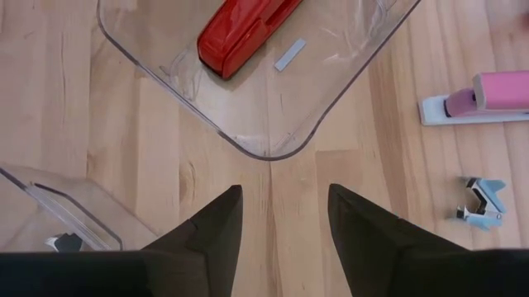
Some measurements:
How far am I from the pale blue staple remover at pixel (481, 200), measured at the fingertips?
260 millimetres

